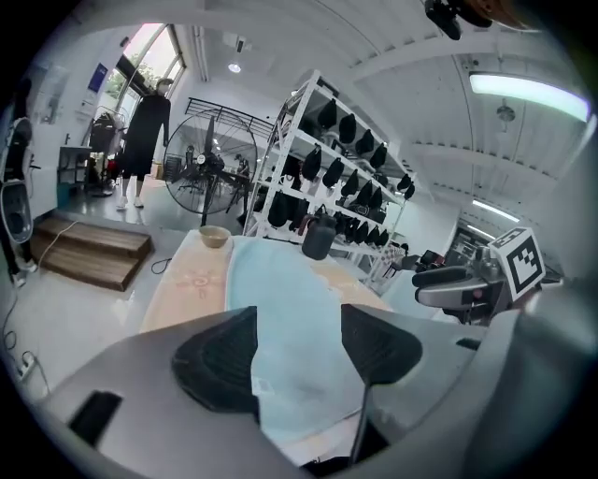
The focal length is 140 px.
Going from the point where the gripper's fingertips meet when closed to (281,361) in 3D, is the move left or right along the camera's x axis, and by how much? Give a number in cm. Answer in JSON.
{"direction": "left", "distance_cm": 4.0}

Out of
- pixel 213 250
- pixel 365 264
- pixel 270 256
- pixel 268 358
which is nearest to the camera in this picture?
pixel 268 358

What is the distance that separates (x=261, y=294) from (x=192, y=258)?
0.782 ft

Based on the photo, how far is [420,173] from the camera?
2759 millimetres

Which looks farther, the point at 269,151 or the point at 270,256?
the point at 269,151

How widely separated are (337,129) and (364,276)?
2220 millimetres

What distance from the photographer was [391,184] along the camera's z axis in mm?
1816

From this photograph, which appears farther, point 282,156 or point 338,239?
point 338,239

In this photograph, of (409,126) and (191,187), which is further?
(191,187)

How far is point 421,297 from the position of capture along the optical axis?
0.150m

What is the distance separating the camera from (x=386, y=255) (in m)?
2.312

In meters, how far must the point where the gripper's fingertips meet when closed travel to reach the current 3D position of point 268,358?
0.186

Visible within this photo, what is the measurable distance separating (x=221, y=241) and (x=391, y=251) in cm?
267.9

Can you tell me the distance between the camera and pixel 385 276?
9.112ft

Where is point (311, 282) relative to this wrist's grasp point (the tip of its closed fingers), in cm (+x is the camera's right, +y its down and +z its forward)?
(3.2, 10.4, 37.2)

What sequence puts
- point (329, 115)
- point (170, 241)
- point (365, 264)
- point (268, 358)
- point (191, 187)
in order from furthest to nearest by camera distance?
point (191, 187), point (365, 264), point (170, 241), point (329, 115), point (268, 358)

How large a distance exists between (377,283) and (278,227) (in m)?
2.391

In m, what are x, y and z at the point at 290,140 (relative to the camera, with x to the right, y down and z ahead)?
(-0.071, -0.679, 0.880)

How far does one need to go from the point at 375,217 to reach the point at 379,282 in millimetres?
1509

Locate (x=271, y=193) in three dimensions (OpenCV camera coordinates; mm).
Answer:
(-205, -316, 976)

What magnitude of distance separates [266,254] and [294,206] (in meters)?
0.660

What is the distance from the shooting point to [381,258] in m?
2.333

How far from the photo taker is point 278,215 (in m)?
1.008

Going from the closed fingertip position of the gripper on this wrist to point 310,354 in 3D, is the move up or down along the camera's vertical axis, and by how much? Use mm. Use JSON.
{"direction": "down", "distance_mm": 170}

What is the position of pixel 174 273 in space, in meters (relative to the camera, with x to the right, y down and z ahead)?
(-0.315, 0.091, 0.279)

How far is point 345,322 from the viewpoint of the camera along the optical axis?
0.278 feet

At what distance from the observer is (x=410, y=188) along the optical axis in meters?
1.703
